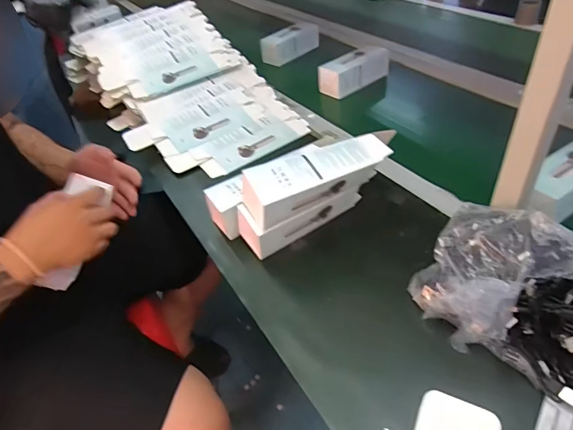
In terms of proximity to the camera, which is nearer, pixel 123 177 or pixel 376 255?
pixel 376 255

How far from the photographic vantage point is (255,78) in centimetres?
92.8

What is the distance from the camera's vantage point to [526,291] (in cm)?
39.2

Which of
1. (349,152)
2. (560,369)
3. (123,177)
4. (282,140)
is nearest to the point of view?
(560,369)

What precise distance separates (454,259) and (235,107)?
0.565 meters

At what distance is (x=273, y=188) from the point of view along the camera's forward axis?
493mm

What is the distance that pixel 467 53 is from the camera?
160.9cm

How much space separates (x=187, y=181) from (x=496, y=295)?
544mm

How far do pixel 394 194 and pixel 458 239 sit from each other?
7.18 inches

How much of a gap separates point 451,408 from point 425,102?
2.673ft

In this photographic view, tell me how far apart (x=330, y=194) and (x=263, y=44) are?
0.695 meters

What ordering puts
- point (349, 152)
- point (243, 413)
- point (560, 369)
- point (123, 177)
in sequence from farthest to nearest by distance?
1. point (243, 413)
2. point (123, 177)
3. point (349, 152)
4. point (560, 369)

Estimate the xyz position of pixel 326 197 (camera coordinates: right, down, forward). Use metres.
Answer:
(0.051, -0.022, 0.536)

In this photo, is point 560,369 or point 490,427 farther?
point 560,369

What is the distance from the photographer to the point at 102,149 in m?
0.685

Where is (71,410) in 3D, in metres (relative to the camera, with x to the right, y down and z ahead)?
(-0.307, 0.279, 0.594)

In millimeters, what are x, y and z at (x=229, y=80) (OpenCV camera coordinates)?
(-125, -295, 913)

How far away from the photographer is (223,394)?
49.46 inches

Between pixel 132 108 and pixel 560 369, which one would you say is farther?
pixel 132 108

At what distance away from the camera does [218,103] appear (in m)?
0.866

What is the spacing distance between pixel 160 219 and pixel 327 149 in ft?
1.409

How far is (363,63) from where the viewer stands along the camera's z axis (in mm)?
913

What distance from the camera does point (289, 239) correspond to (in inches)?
22.62
